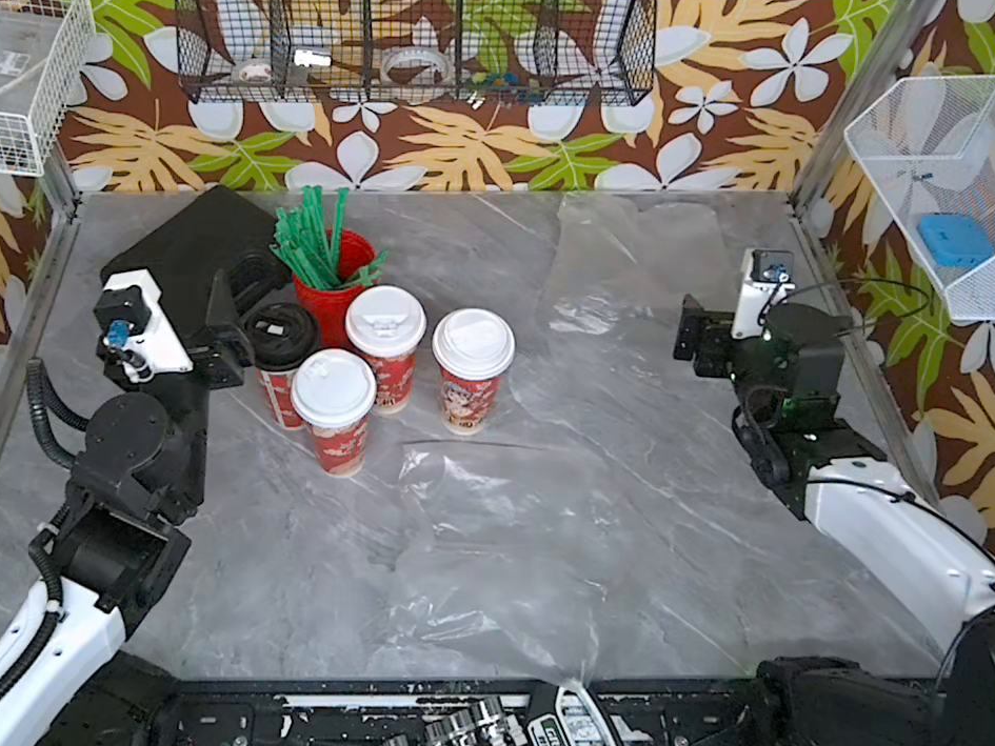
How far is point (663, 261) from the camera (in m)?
1.091
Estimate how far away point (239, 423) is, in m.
0.985
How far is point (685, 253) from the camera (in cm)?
111.2
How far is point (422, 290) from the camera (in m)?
1.114
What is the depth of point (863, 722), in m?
0.568
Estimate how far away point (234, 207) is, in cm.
114.3
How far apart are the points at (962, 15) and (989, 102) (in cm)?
14.2
